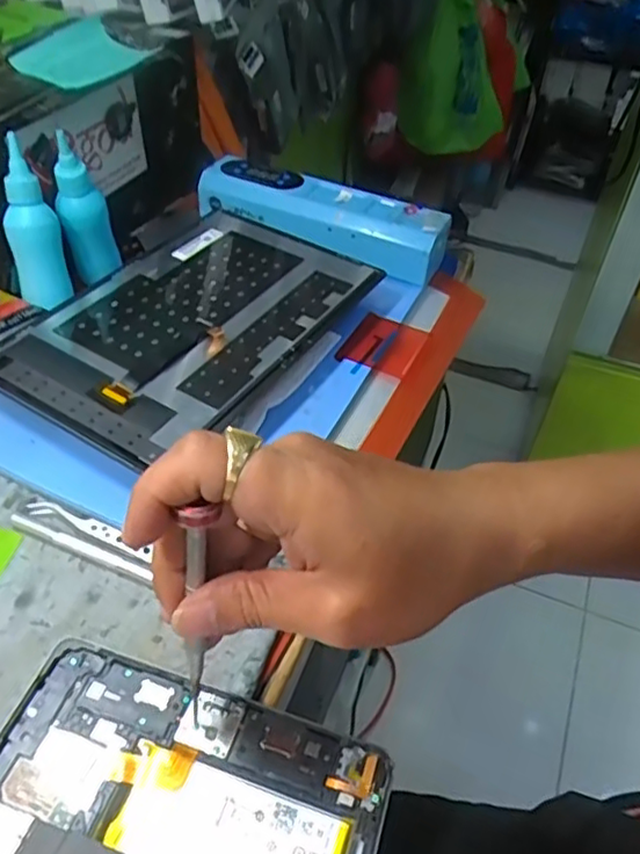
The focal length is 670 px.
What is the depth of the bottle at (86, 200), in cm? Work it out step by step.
Edge pixels: (55, 131), (106, 276)
True span ≈ 11.0 cm
Apparent span = √((106 − 55)² + (276 − 131)²) = 154 px
Depth = focal length × true span / apparent span = 670 × 11.0 / 154 = 47.9 cm
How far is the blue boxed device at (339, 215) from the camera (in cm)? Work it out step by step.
Edge pixels: (200, 176), (444, 255)
True span ≈ 21.0 cm
Apparent span = √((444 − 200)² + (255 − 176)²) = 256 px
Depth = focal length × true span / apparent span = 670 × 21.0 / 256 = 55.0 cm
